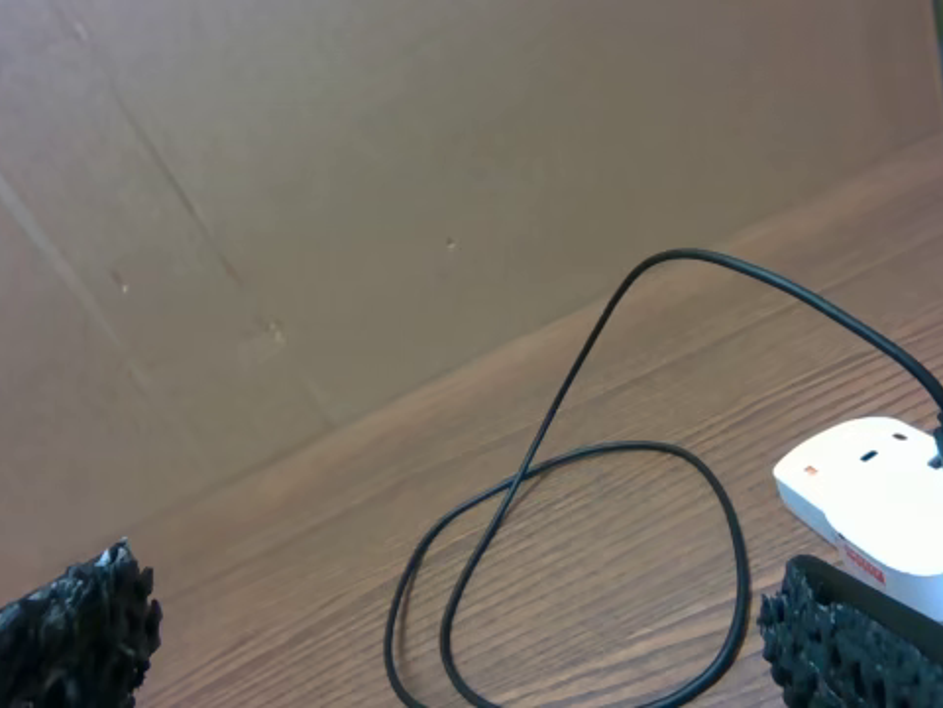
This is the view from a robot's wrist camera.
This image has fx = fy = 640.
Question: find the forward offset of the white adapter near <934, 533> from the fingertips along the gripper's pointing direction
Round it.
Answer: Roughly 4 inches ahead of the tips.

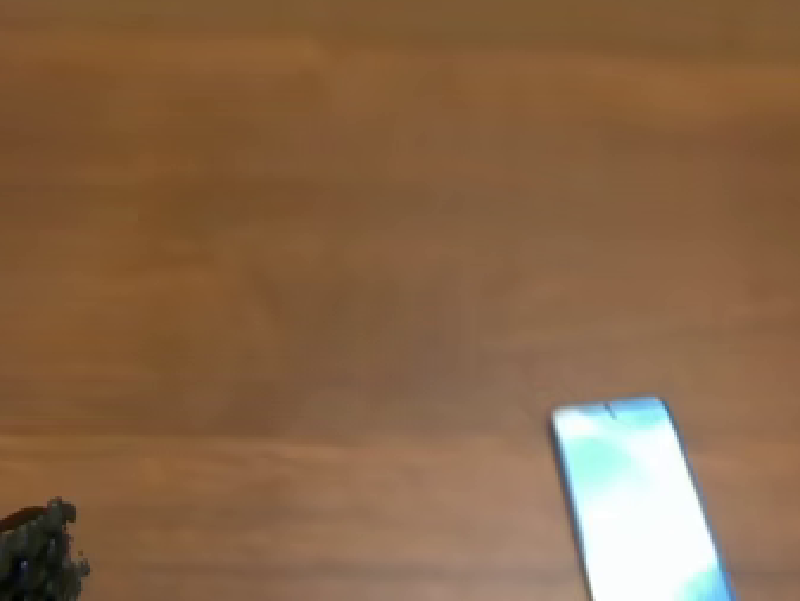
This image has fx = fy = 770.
Question: find the forward offset of the phone near <661, 590> from the fingertips along the gripper's pointing direction
Round it.
Answer: Roughly 9 inches ahead of the tips.

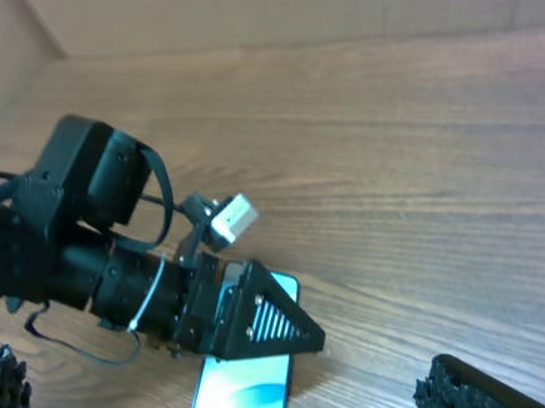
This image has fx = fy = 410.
Question: find the forward offset of the phone near <244, 384> from the fingertips along the gripper's pointing direction
Round it.
Answer: Roughly 7 inches ahead of the tips.

